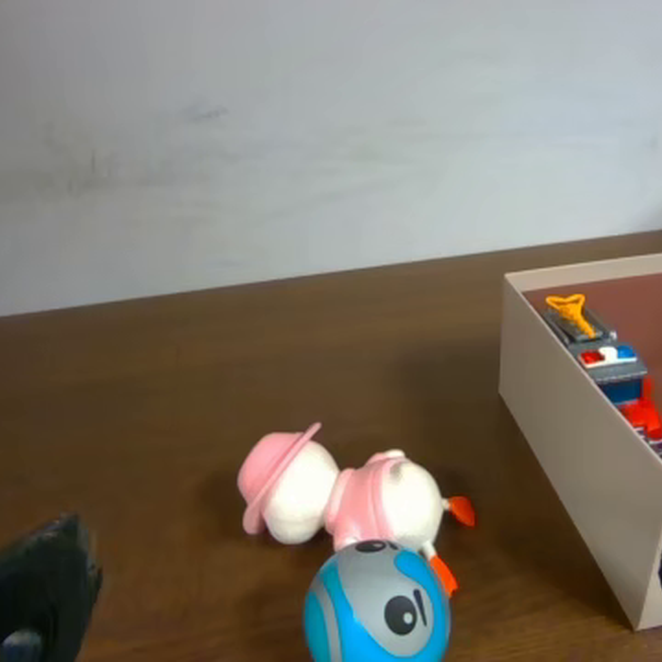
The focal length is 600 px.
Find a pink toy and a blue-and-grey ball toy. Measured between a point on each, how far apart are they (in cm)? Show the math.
Pink toy: at (376, 502), depth: about 28.4 cm
Blue-and-grey ball toy: at (376, 600), depth: about 21.9 cm
Gap across the image: about 1.8 cm
Depth gap = 28.4 - 21.9 = 6.5 cm
Distance = sqrt(gap across the image^2 + depth gap^2) = sqrt(1.8^2 + 6.5^2) = 6.7 cm
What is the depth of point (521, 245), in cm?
66.5
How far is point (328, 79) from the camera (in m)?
0.549
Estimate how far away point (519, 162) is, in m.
0.619
